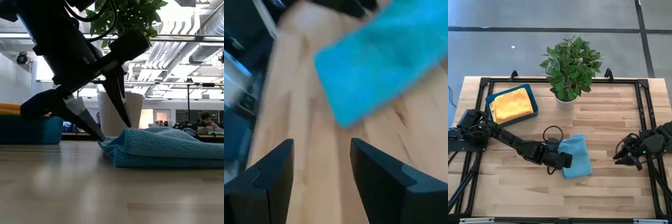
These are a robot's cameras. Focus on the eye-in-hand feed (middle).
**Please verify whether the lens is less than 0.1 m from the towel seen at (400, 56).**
No.

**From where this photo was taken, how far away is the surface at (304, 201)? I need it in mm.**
~226 mm.

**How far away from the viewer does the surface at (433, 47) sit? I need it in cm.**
~21.7 cm.

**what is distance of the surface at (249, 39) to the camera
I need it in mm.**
~832 mm.

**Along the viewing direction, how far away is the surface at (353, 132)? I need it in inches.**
~9.4 in.

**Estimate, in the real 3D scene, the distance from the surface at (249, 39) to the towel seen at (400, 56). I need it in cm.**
~78.1 cm.

